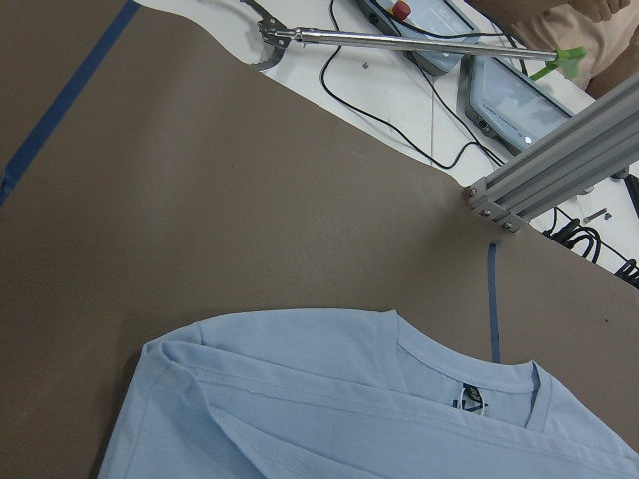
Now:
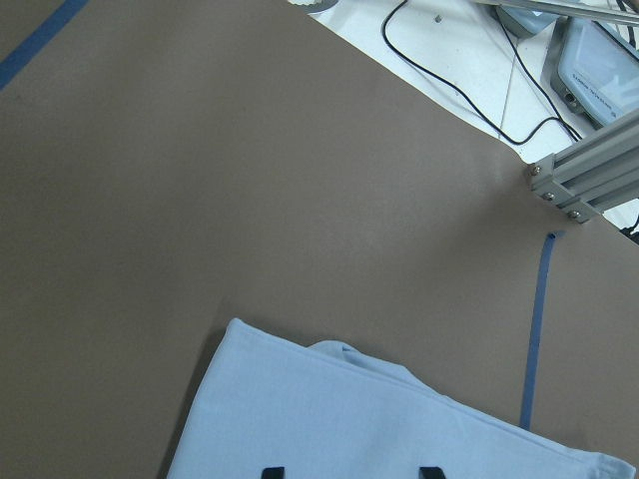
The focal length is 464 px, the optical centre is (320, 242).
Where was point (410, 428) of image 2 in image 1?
[412, 423]
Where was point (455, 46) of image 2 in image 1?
[384, 88]
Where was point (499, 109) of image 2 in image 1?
[428, 139]
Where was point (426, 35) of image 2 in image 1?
[358, 80]
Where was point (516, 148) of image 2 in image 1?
[448, 172]
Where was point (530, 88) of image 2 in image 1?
[450, 118]
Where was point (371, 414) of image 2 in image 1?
[380, 416]
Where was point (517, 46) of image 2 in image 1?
[434, 83]
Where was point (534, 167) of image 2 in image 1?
[470, 189]
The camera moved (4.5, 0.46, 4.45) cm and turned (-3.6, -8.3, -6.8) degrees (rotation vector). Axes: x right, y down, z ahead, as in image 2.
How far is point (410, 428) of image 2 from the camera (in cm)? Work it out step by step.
Match in image 1: (412, 423)
Lens distortion: small
Corrected for the turn = (412, 423) rotated by (3.6, 8.3, 6.8) degrees = (460, 410)
Disparity in x = 460 - 410 = 50 px
Pixels from centre = 460 - 320 = 140 px
Depth = (focal length * move right - pixels from centre * move ahead) / disparity = (464 * 4.5 - 140 * 4.45) / 50 = (2088 - 623) / 50 = 1465 / 50 = 29.3 cm
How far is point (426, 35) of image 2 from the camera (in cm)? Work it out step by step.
Match in image 1: (358, 80)
Lens distortion: small
Corrected for the turn = (358, 80) rotated by (3.6, 8.3, 6.8) degrees = (451, 52)
Disparity in x = 451 - 426 = 25 px
Pixels from centre = 451 - 320 = 131 px
Depth = (focal length * move right - pixels from centre * move ahead) / disparity = (464 * 4.5 - 131 * 4.45) / 25 = (2088 - 582.95) / 25 = 1505.05 / 25 = 60.2 cm
